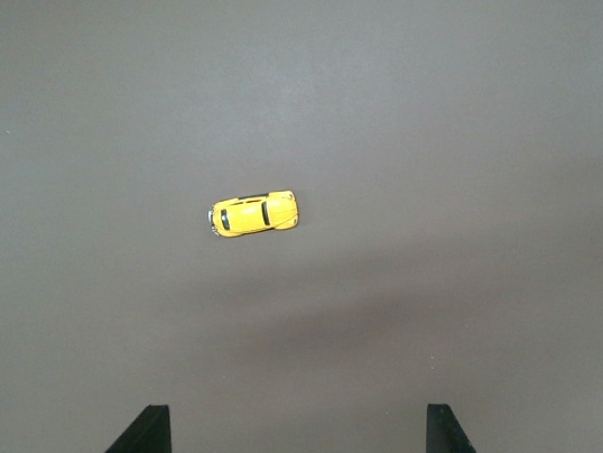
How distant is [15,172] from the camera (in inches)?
22.14

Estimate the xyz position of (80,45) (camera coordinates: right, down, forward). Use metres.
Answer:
(-0.262, -0.214, 0.539)

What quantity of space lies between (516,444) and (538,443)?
0.034m

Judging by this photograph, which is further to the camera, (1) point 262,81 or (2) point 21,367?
(2) point 21,367

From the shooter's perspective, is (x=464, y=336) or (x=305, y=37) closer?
(x=305, y=37)

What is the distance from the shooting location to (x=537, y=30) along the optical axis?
0.522 meters

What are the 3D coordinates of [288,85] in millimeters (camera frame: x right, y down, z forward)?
(-15, -171, 539)

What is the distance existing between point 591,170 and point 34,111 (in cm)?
70.3

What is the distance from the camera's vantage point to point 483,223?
1.822 ft

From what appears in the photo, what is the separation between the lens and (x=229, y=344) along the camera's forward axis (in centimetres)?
58.8

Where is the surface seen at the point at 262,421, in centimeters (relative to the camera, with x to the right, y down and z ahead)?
(-5.4, 27.4, 60.2)

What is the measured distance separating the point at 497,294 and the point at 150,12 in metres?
0.560

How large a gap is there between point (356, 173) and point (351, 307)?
178mm

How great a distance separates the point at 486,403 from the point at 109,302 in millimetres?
539

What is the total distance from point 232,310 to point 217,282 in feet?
0.139

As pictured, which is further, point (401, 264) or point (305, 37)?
point (401, 264)

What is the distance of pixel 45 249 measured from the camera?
575mm

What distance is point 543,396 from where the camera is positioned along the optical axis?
586mm

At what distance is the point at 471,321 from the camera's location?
574 mm

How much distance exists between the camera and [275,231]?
565mm

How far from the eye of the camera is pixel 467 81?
1.746ft
